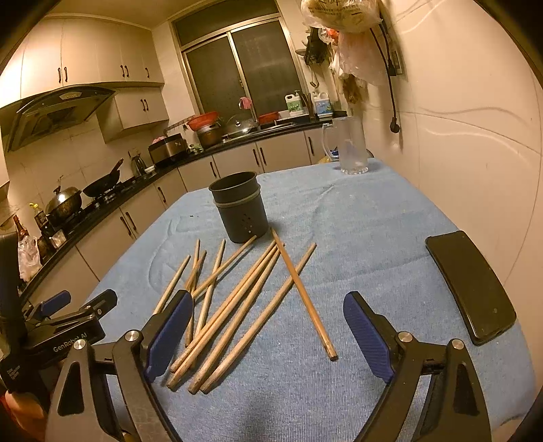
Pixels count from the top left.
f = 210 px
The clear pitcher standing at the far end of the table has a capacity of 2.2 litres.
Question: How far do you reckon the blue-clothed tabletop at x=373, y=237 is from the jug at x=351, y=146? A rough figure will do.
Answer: 31cm

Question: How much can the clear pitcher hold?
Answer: The clear pitcher can hold 2.2 litres.

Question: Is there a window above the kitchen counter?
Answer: Yes, there is.

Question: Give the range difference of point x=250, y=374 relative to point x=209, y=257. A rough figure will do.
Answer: -18cm

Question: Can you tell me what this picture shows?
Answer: A kitchen with a blue-grey table holding scattered wooden sticks, a dark cup and a dark phone-like slab, with black gripper parts in the foreground.

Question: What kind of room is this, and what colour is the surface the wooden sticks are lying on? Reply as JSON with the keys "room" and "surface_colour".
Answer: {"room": "kitchen", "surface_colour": "blue-grey"}

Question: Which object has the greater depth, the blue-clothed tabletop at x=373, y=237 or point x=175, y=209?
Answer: point x=175, y=209

